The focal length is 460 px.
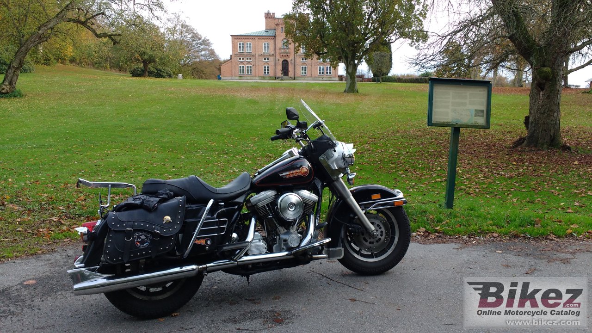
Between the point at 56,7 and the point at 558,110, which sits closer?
the point at 558,110

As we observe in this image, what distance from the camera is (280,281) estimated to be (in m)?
4.72

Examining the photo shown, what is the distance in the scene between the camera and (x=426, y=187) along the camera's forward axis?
10.5 metres

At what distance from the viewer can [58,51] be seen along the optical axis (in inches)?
1634

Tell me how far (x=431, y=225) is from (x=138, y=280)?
4331 mm

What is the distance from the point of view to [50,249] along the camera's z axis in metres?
5.73

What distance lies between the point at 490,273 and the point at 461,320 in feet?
3.94

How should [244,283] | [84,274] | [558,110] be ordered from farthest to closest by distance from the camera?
[558,110]
[244,283]
[84,274]

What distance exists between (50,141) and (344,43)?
28.9 metres

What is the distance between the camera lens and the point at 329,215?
479 cm

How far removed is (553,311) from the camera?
4.00m

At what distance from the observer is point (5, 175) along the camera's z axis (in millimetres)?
10539

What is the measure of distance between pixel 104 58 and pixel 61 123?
5235 cm

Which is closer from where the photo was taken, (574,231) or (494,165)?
(574,231)

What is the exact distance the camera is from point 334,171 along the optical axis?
4.54 meters

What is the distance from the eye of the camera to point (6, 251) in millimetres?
5617

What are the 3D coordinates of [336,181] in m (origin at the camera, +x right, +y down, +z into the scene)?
(0.42, 0.15, 4.66)

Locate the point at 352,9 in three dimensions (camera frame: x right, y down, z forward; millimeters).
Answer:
(4808, -13473, 39156)

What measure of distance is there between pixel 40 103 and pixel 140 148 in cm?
1532

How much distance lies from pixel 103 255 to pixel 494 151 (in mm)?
14355

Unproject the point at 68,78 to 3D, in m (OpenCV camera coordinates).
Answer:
(-22.40, -8.64, 45.09)

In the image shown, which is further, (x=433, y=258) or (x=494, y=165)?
(x=494, y=165)

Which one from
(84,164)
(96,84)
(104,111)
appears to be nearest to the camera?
(84,164)
